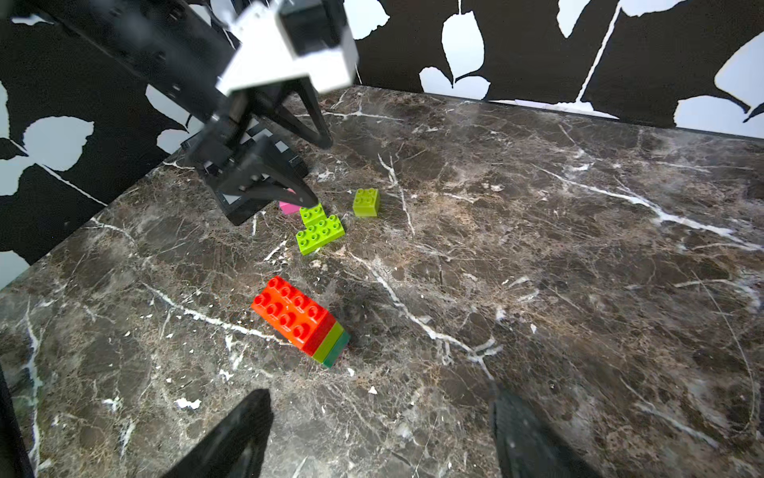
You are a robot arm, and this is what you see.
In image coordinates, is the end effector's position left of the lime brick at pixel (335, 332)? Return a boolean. false
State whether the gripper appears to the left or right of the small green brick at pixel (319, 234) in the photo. right
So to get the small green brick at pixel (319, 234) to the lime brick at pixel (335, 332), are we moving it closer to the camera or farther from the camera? closer
